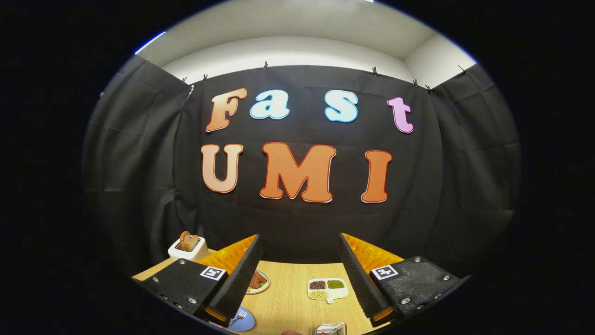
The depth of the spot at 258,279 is 17.4in.
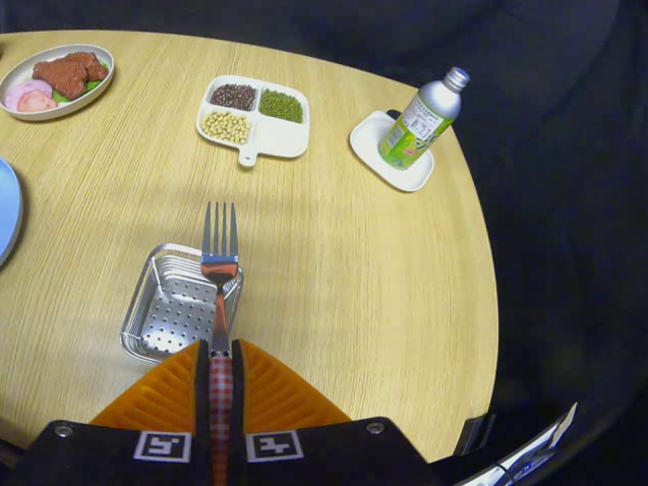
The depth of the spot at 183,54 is 17.7in.
